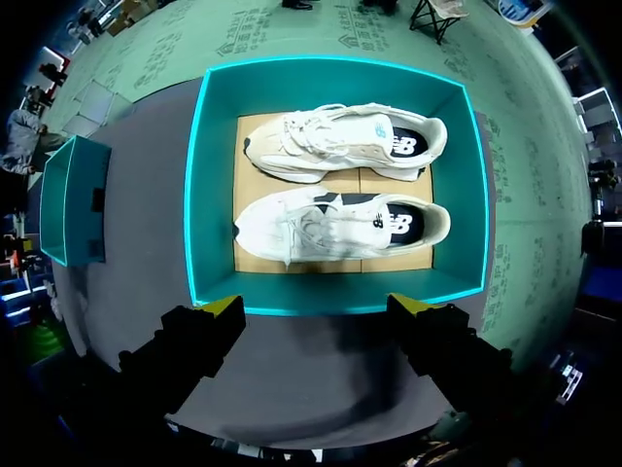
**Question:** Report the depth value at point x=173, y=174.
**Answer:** 32.7 cm

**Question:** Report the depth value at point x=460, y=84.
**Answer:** 19.6 cm

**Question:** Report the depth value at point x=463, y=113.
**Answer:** 21.4 cm

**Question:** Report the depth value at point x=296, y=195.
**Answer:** 26.5 cm

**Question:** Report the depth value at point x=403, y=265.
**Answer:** 33.1 cm

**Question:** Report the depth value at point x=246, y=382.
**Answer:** 33.1 cm

